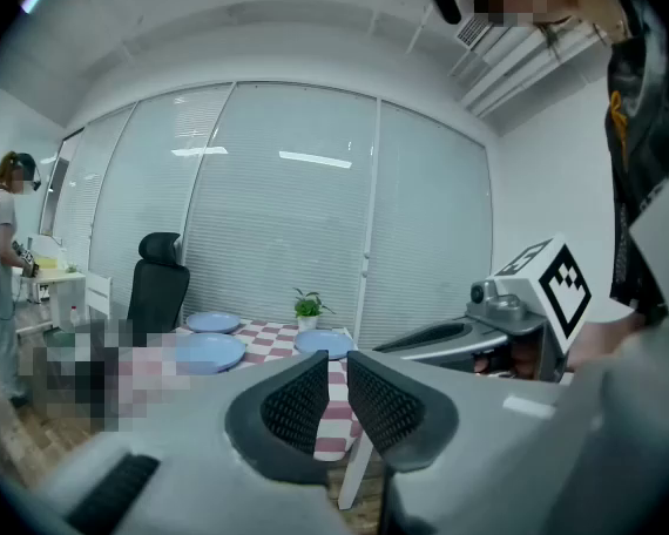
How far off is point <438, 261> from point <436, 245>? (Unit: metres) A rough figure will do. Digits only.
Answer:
0.11
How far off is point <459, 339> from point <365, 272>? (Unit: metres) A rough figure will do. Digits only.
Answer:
0.91
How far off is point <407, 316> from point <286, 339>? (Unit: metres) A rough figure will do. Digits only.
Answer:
0.76
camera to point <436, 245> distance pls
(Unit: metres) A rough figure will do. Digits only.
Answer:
1.10
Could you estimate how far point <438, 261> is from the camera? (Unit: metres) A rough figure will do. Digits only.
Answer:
1.10
